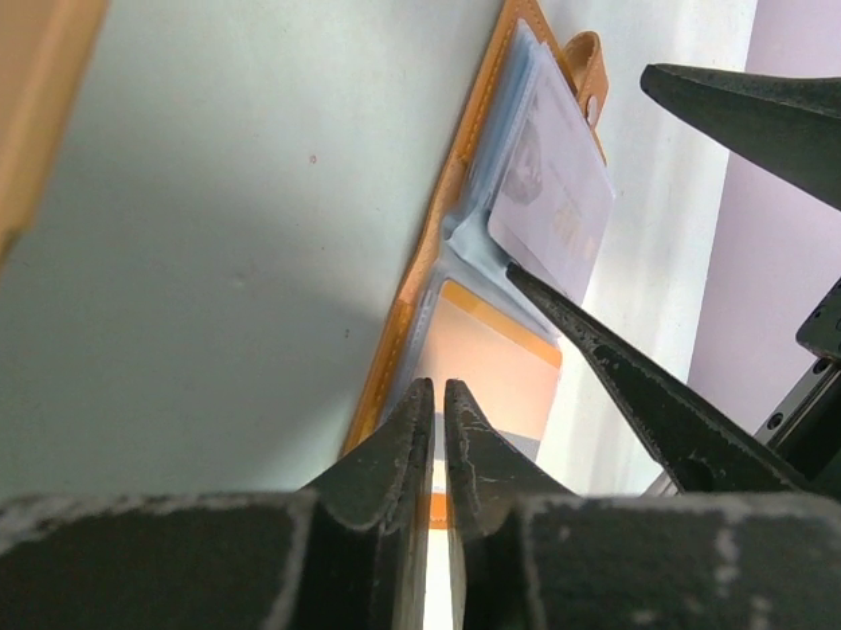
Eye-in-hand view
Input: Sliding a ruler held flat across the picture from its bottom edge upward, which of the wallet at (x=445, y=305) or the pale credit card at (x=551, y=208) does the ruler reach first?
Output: The wallet
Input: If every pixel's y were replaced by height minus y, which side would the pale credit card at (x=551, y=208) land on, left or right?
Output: Right
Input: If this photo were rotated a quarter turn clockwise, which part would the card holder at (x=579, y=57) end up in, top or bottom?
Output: Bottom
